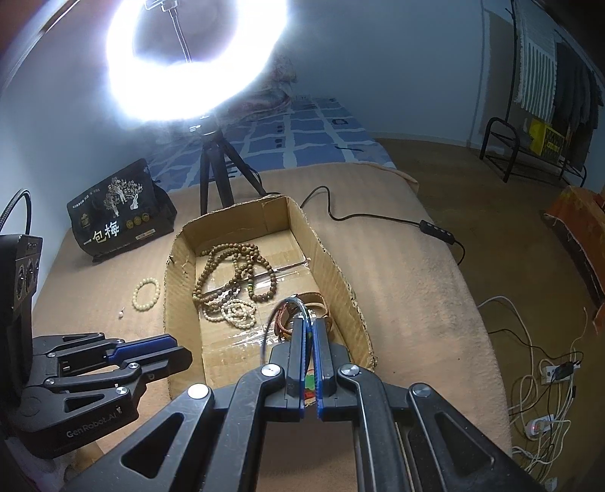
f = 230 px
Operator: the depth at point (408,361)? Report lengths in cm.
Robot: 21.5 cm
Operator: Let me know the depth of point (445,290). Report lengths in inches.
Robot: 10.5 in
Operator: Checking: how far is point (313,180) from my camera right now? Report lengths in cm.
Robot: 45.8 cm
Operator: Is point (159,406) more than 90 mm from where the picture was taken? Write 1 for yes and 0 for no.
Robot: 1
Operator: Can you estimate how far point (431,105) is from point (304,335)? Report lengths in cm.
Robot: 185.9 cm
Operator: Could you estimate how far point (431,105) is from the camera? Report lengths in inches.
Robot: 47.9 in
